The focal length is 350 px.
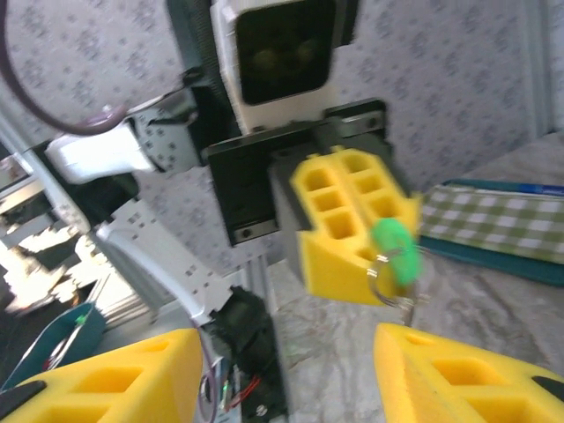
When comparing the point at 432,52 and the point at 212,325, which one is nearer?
the point at 212,325

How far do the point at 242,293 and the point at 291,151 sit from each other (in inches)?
15.26

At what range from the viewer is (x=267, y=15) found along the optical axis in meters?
0.115

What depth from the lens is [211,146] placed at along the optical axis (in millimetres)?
159

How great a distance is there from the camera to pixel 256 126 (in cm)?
16.9

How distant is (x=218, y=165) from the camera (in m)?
0.157

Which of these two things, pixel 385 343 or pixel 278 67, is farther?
pixel 278 67

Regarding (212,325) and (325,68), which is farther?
(212,325)

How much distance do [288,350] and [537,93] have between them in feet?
2.551

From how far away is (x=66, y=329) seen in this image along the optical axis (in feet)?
2.888

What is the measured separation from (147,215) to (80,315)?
0.583 meters

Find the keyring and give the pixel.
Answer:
(381,280)

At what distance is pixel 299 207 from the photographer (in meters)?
0.134

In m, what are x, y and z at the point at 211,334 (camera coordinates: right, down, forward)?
(-0.102, 0.175, 0.491)

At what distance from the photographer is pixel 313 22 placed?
0.124 meters

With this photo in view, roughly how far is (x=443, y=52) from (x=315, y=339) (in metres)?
0.631

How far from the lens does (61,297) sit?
1176mm

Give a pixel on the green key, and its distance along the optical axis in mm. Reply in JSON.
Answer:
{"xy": [393, 246], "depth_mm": 113}

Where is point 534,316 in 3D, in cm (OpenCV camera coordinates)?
(32.6, 13.6, 44.2)
